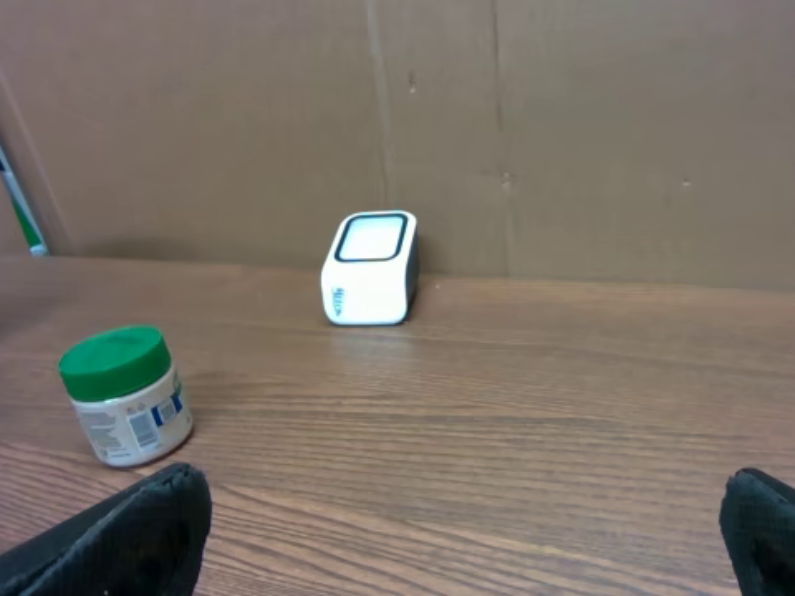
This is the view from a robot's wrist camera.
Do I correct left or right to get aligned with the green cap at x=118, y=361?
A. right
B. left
B.
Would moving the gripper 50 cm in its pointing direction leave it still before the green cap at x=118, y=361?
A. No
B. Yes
A.
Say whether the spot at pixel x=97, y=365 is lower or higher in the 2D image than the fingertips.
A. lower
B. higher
B.
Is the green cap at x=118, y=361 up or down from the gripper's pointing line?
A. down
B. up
A.
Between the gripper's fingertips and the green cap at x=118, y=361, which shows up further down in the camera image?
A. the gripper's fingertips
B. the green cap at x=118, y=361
A.
